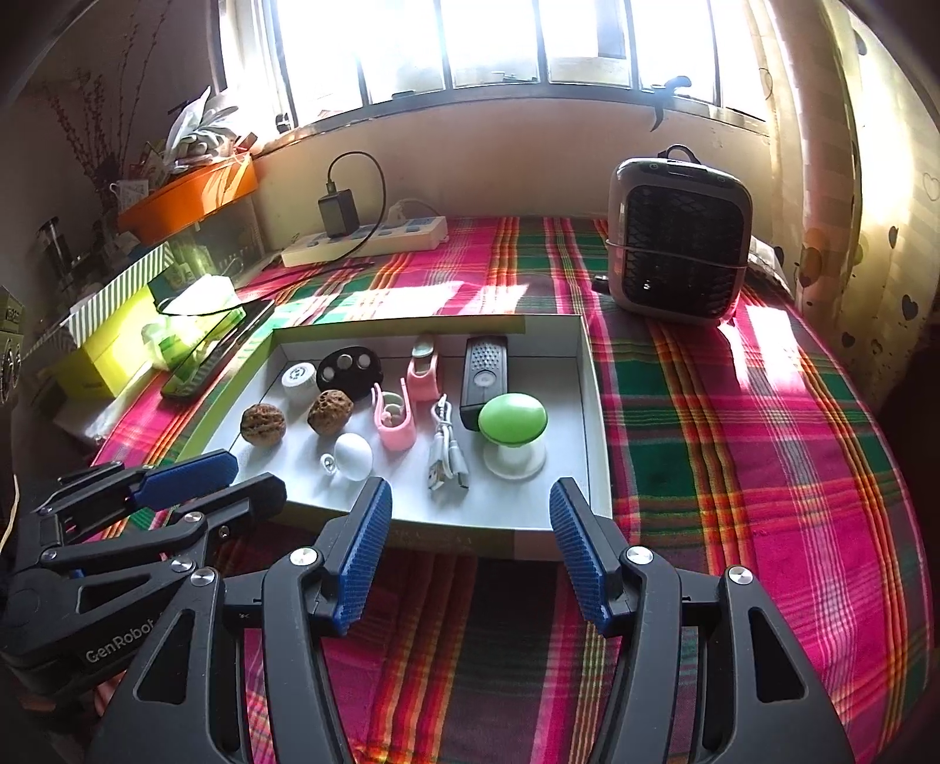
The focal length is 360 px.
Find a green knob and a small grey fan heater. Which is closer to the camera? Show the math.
Green knob: at (514, 420), depth ≈ 17.0 cm
Small grey fan heater: at (677, 218), depth ≈ 20.8 cm
Compare the depths: 17.0 < 20.8
Closer: green knob
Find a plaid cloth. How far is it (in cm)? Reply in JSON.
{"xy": [749, 455], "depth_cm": 16.8}
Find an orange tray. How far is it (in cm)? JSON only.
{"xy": [184, 203], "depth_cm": 35.3}
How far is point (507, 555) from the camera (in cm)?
14.5
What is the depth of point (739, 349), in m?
0.237
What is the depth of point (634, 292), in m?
0.261
